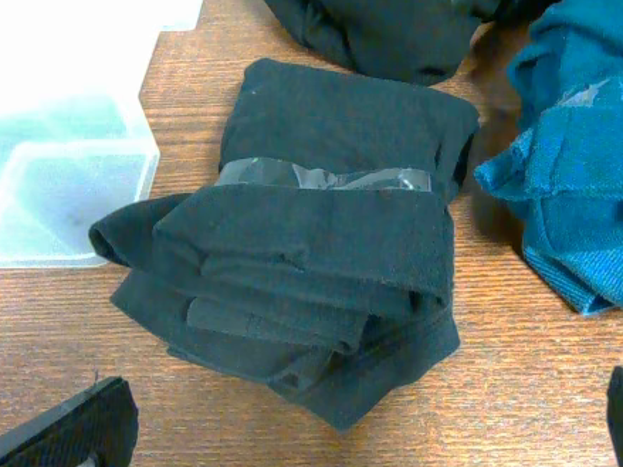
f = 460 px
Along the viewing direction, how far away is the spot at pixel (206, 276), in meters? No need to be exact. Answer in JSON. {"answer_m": 0.17}
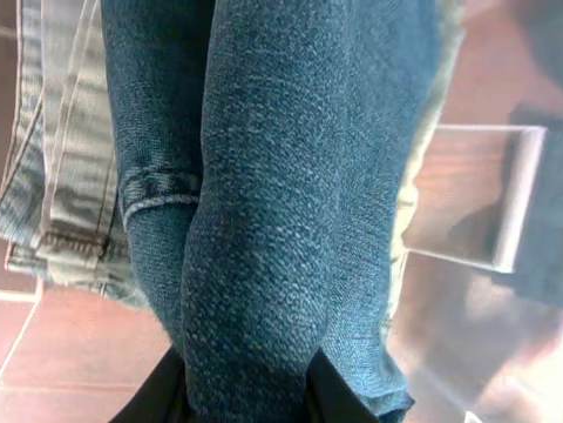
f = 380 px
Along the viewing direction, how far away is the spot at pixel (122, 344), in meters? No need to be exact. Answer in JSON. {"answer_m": 0.28}
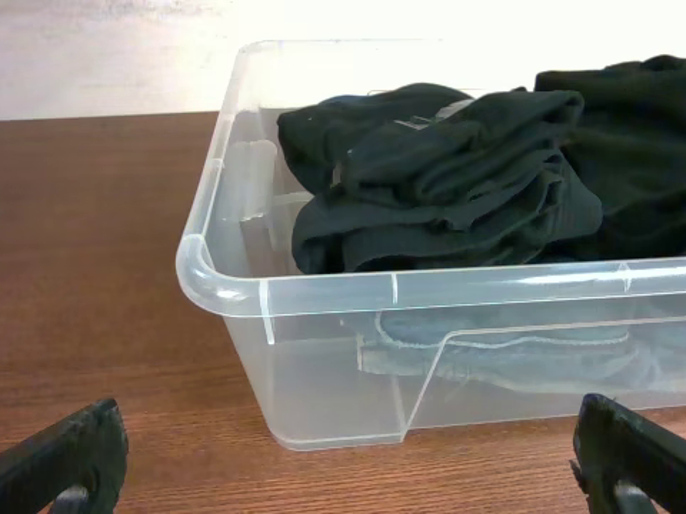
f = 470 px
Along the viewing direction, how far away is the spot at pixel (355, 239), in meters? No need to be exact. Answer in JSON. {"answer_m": 0.18}
